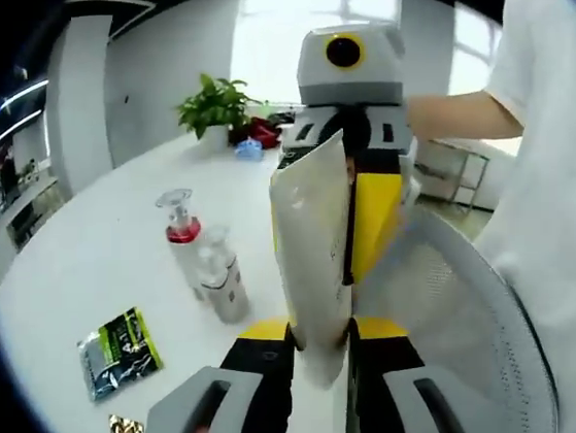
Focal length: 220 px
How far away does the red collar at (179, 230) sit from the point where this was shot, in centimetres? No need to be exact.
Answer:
22 cm.
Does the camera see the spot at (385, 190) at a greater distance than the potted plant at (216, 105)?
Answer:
No.
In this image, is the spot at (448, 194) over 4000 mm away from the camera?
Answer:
No.
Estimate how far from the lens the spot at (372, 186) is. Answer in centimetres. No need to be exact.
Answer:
9 cm.
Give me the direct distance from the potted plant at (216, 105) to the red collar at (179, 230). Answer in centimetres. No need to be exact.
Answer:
84 cm.
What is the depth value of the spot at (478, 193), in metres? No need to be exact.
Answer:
1.87 m.
